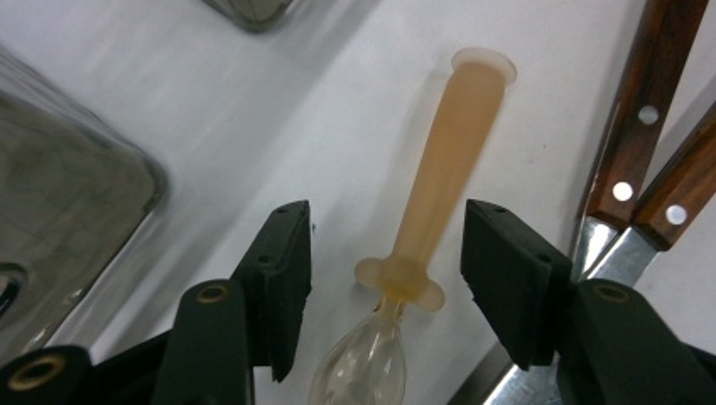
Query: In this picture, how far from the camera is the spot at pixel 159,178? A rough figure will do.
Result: 5 inches
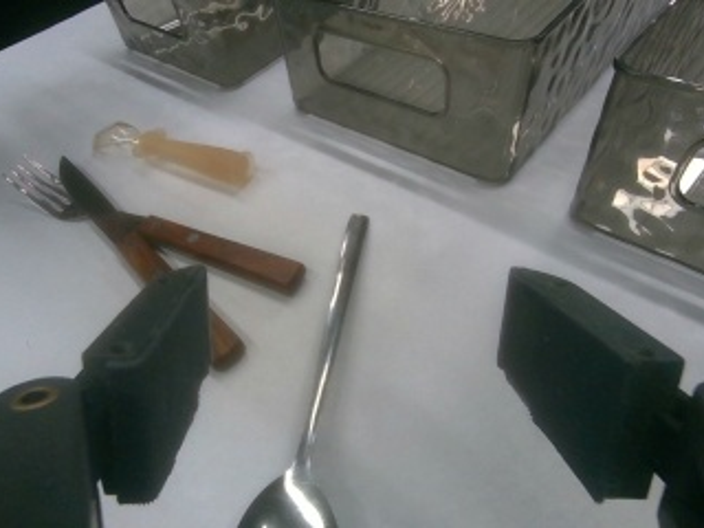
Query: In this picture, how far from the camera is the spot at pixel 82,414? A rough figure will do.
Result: 2 inches
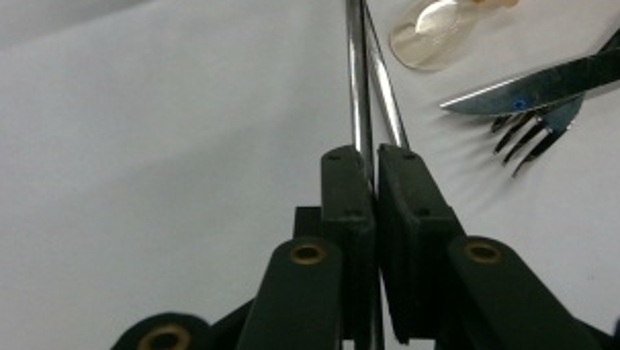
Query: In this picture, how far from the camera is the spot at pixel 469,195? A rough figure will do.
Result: 7 inches
